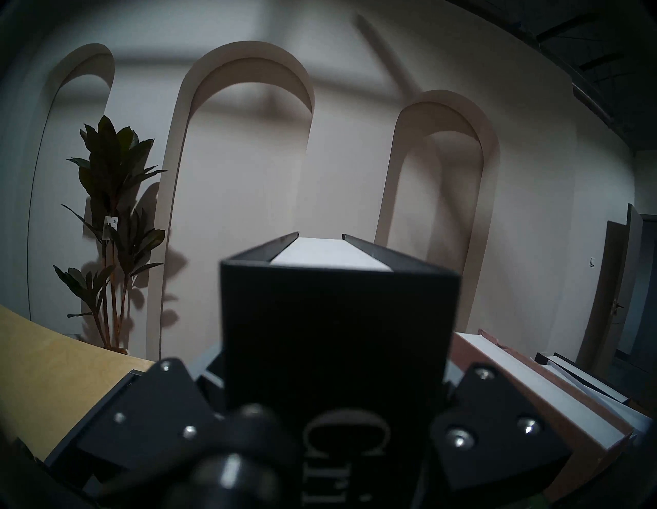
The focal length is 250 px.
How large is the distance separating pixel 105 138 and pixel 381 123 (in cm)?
146.2

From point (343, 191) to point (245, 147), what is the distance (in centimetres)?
69.3

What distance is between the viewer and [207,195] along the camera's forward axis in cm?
154.7

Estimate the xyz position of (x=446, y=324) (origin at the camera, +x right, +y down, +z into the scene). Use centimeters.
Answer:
(2.9, 1.6, 5.7)

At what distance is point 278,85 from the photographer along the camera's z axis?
1512 mm

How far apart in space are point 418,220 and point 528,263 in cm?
87.4

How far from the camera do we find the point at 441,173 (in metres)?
1.709

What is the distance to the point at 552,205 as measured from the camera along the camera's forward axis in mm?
1628

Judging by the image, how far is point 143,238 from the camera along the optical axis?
1304 millimetres

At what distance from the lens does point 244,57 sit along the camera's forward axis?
1435 millimetres

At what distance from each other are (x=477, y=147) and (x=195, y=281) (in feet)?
7.275

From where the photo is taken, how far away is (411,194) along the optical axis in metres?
1.702

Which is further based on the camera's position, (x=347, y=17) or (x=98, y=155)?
(x=347, y=17)

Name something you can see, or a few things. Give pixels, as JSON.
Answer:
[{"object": "brown book", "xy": [534, 400]}]

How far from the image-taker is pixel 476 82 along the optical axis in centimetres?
146.6

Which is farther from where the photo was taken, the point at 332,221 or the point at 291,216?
the point at 291,216

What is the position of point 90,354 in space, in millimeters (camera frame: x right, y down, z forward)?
(-589, 248, 515)
